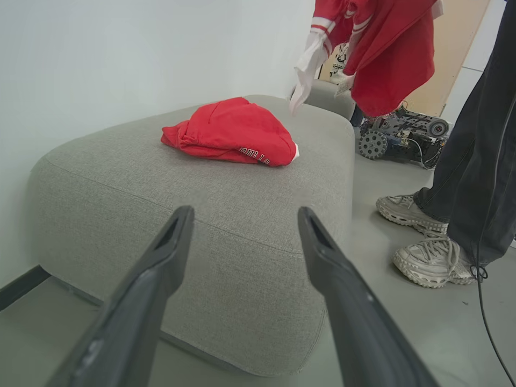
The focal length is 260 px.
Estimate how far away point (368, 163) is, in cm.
163.6
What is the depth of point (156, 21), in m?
0.634
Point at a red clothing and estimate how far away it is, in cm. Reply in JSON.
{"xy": [233, 132], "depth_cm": 43.9}
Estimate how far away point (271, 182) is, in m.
0.424
